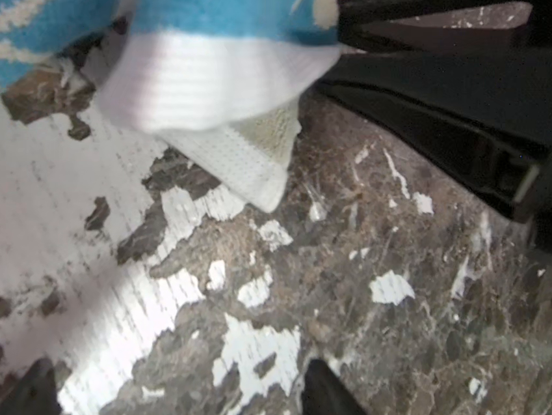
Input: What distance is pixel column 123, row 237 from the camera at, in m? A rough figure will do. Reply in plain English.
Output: Relative to the camera, pixel column 123, row 237 sits at a depth of 0.12 m.
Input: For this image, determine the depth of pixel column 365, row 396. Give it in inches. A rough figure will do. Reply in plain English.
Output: In this image, the depth of pixel column 365, row 396 is roughly 8 in.
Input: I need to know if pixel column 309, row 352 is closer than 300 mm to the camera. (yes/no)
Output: yes
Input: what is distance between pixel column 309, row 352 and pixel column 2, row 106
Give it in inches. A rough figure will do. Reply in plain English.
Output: Between pixel column 309, row 352 and pixel column 2, row 106, the distance is 5 in.
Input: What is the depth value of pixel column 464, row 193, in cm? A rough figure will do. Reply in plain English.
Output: In this image, the depth of pixel column 464, row 193 is roughly 23 cm.
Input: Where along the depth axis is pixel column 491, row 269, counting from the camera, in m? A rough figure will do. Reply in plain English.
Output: Pixel column 491, row 269 appears at a camera distance of 0.25 m.
